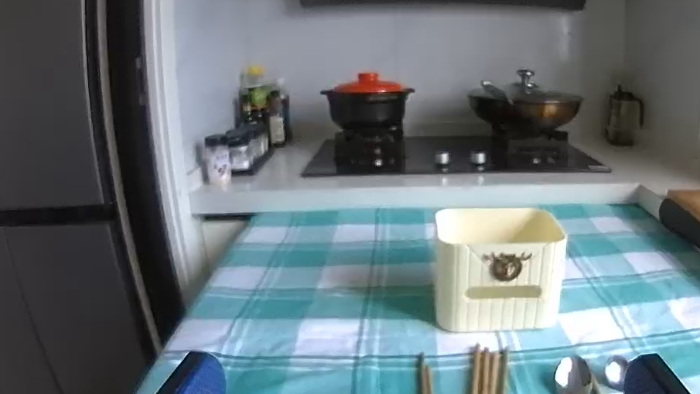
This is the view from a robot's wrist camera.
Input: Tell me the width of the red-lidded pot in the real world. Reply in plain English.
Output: Looks like 7.9 in.
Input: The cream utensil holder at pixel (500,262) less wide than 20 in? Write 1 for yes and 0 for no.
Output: 1
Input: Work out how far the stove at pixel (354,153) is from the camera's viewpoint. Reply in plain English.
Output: Maybe 47.8 in.
